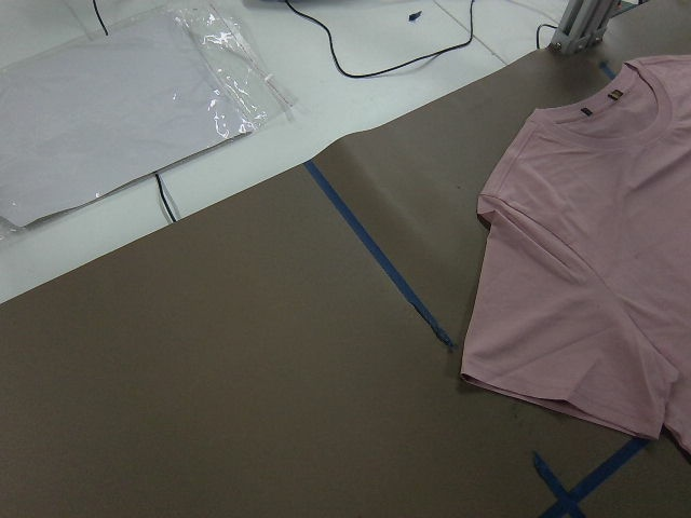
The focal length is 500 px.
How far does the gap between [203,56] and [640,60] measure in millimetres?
614

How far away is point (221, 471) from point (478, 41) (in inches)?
29.19

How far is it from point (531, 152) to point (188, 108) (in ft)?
1.542

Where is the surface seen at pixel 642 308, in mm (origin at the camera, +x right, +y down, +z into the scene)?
(279, 43, 471)

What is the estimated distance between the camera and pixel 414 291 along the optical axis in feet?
1.557

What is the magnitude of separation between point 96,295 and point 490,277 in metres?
0.371

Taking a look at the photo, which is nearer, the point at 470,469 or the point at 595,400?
the point at 470,469

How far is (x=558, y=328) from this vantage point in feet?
1.507

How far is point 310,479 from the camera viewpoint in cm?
39.4

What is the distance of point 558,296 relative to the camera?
47.5 cm

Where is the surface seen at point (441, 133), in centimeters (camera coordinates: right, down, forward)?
(10.8, -14.7, 57.3)

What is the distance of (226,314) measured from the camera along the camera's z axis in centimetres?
45.9

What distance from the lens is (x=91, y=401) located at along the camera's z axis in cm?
41.8

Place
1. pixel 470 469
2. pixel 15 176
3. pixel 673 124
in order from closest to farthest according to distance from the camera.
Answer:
pixel 470 469
pixel 673 124
pixel 15 176

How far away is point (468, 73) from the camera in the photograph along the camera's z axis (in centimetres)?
77.7

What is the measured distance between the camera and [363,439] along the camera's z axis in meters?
0.409

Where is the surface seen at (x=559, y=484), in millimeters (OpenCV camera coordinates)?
(169, 176, 396)

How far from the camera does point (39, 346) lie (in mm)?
439

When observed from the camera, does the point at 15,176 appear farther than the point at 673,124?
Yes

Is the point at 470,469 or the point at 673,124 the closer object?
the point at 470,469

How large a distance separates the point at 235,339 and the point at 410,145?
287 mm

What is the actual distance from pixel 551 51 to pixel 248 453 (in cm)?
59.7

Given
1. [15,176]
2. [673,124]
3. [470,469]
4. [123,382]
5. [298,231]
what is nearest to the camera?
[470,469]
